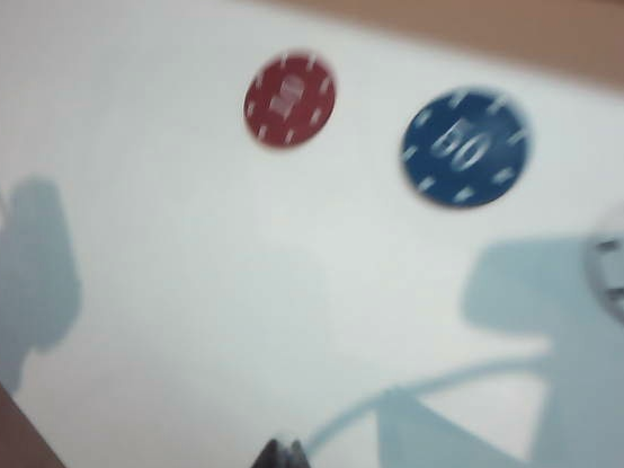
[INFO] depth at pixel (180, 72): 228 mm
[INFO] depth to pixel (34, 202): 254 mm
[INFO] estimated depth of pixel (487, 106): 157 mm
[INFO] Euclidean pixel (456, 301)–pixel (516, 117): 58 mm
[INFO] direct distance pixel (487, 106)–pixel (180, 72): 135 mm
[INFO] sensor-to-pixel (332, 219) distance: 174 mm
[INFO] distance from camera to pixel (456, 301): 147 mm
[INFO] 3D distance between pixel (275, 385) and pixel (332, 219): 58 mm
